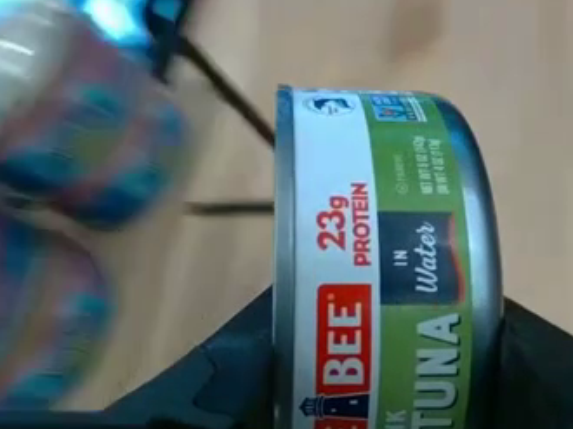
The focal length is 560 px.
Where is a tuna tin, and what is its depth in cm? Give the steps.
Location: (52, 112)
Opposite edges: (22, 193), (99, 34)
Span in the image = sqrt((99 - 22)^2 + (193 - 34)^2) = 177 px
Physical span: about 7.5 cm
Distance from the camera = focal length * physical span / span in the image = 560 * 7.5 / 177 = 23.7 cm
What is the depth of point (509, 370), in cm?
7.8
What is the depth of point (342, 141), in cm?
9.0
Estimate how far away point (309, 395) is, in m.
0.080
